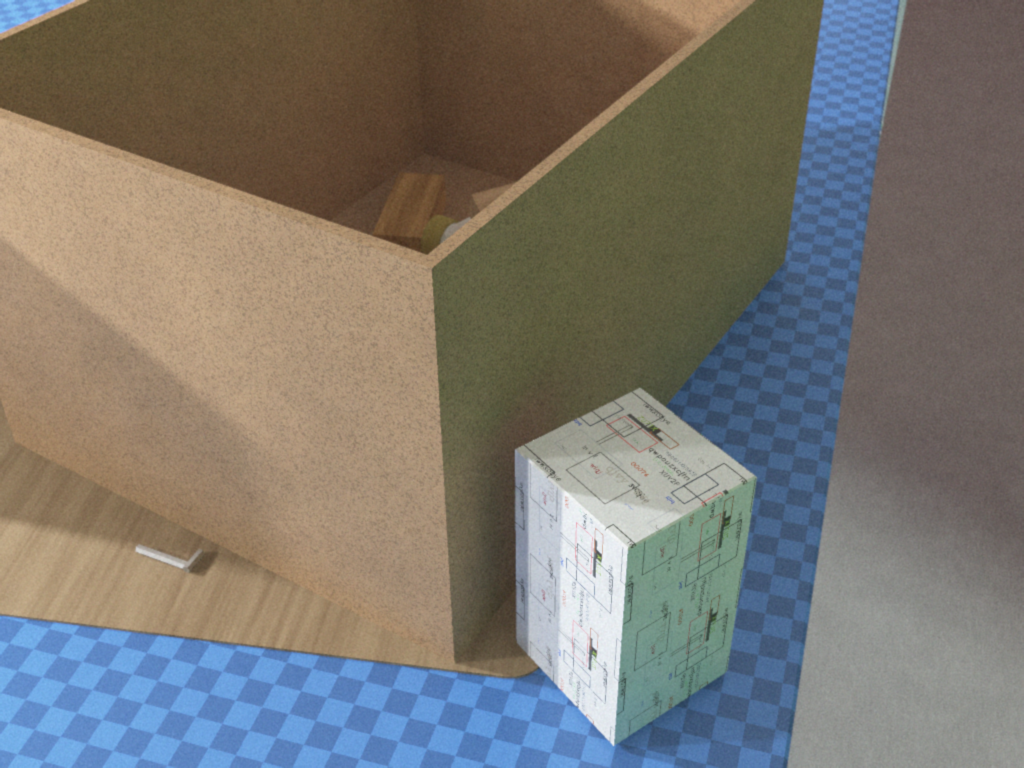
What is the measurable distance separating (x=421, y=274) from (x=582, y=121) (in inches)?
17.61

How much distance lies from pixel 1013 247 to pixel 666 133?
179.4 cm

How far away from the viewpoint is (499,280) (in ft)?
1.633

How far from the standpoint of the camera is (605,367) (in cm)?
62.8

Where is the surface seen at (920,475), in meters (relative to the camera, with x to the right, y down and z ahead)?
(0.567, 0.127, 1.744)

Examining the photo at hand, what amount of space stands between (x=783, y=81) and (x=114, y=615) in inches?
18.30

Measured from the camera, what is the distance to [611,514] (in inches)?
19.19

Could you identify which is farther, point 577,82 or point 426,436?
point 577,82

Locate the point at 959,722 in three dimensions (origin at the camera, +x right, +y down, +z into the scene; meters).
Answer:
(0.507, 0.383, 1.424)

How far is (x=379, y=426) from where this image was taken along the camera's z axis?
51.8 cm

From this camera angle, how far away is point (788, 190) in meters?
0.802

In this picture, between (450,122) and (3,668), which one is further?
(450,122)

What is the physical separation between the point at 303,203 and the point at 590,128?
37.0cm

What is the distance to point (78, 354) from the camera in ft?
2.031

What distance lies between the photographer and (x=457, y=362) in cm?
49.0

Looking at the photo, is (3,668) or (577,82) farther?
(577,82)

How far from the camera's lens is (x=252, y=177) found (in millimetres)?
803
